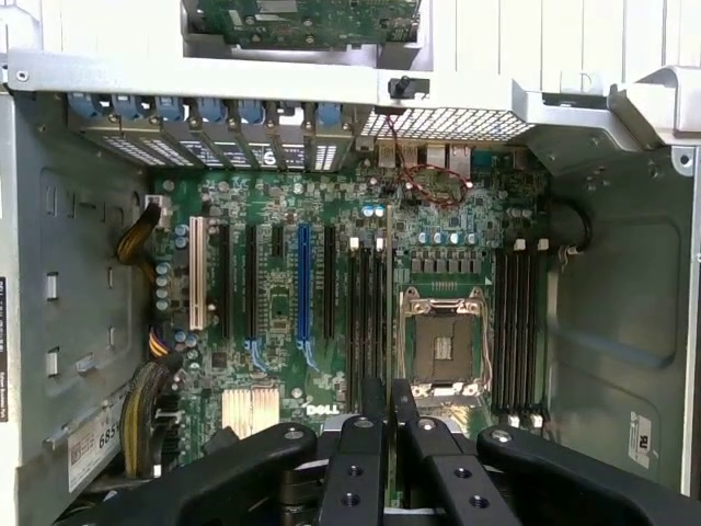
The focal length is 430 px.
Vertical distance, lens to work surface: 0.355 m
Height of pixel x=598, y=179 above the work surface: 0.076 m
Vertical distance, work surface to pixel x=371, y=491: 0.276 m
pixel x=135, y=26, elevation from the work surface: 0.000 m
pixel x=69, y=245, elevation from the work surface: 0.108 m
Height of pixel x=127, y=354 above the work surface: 0.030 m
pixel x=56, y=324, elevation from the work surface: 0.119 m
